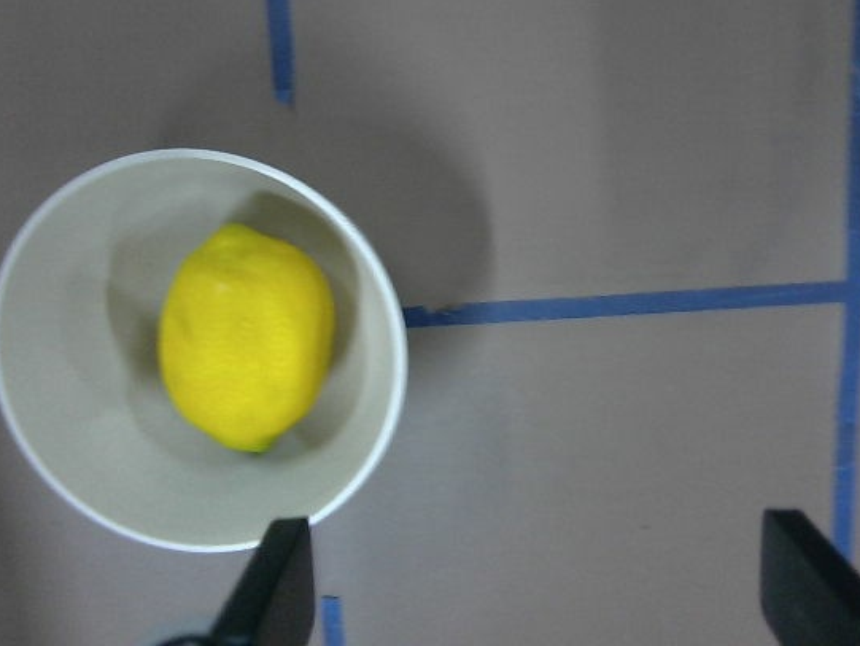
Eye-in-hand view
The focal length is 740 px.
- The lemon on the left side of the tool? Yes or no?
- yes
- In gripper-forward terms, how far away is the bowl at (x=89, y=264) from the tips? Reply in plain English.
- Ignoring sideways offset, the bowl is ahead of the fingertips along the gripper's axis by 13.8 cm.
- How far must I translate sideways so my jaws align with the bowl? Reply in plain English.
- The side offset from the fingertips to the bowl works out to 16.6 cm left.
- For the hand to aim right at the lemon, up or down according to its camera? Reply in plain English.
- From the wrist cam's viewpoint, getting the tool on the lemon means going up.
- How far past the fingertips, in the pointing direction, is the lemon? Reply in plain English.
- Moving straight along its axis, the tool tip reaches the level of the lemon after 11.3 cm.
